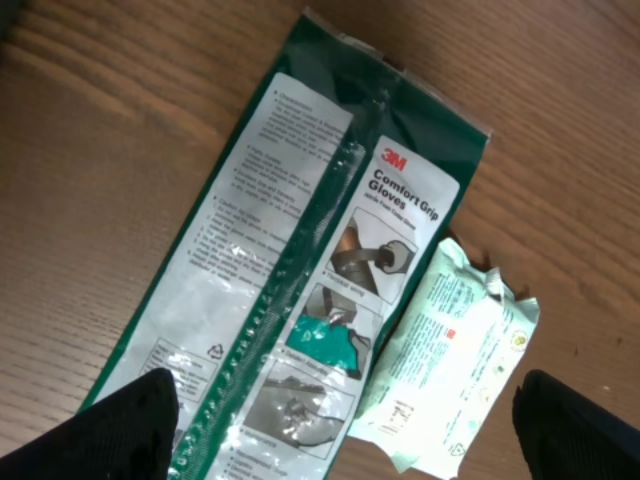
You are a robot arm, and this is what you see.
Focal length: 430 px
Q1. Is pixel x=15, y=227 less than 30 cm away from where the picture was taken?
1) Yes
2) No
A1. 1) Yes

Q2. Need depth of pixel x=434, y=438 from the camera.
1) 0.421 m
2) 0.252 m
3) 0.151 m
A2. 2) 0.252 m

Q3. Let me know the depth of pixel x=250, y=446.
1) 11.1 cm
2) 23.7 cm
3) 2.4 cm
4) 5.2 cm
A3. 2) 23.7 cm

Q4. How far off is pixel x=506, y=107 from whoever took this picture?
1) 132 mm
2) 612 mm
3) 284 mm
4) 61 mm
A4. 3) 284 mm

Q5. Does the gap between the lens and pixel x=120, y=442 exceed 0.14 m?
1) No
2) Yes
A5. 1) No

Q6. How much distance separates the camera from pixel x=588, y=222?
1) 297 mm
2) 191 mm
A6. 1) 297 mm

